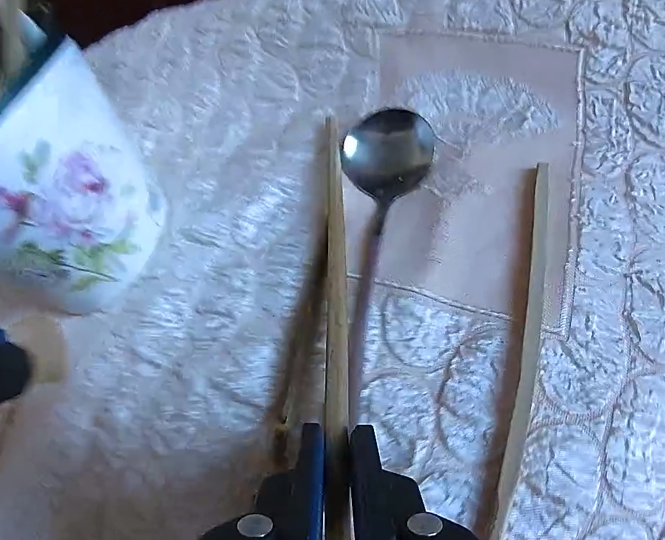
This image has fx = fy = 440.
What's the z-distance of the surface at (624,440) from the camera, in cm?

10.2 cm

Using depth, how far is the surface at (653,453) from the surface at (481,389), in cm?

6.0 cm

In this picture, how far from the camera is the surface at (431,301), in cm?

14.7 cm

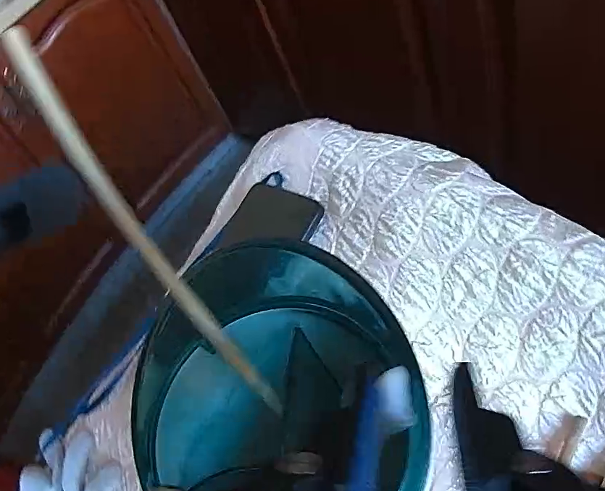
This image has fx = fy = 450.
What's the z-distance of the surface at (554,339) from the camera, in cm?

20.1 cm

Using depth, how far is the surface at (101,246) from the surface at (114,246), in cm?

4.4 cm

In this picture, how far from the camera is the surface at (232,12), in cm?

83.3 cm

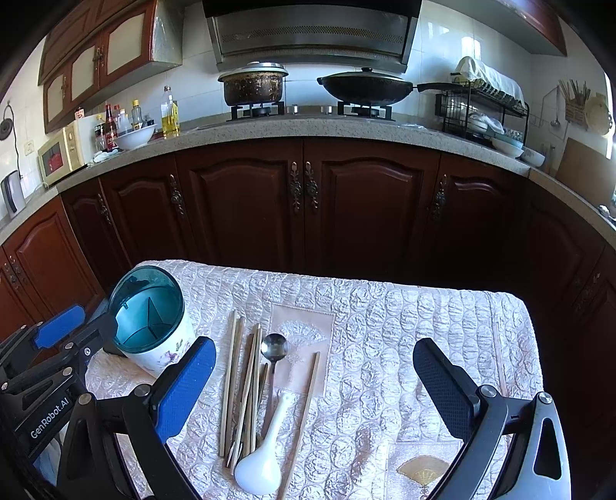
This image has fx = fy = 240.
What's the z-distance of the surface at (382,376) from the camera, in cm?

30.2 cm

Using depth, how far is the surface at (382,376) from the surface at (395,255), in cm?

55.3 cm

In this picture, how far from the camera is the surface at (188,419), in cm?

24.4 cm

